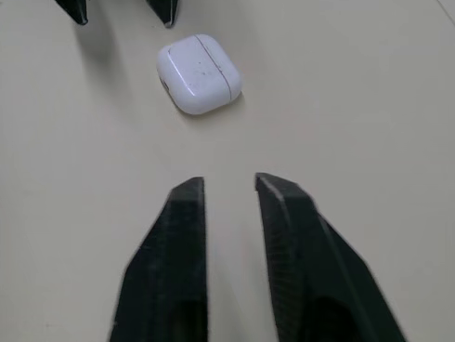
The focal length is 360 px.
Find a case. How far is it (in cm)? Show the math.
Pixel: (199, 73)
Endpoints: (184, 38), (213, 110)
Apparent size = √((213 − 184)² + (110 − 38)²) = 78 px
True size ≈ 4.9 cm
Depth = focal length × true size / apparent size = 360 × 4.9 / 78 = 22.6 cm
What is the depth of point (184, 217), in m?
0.07
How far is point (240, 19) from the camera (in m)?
0.26
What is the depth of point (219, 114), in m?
0.23
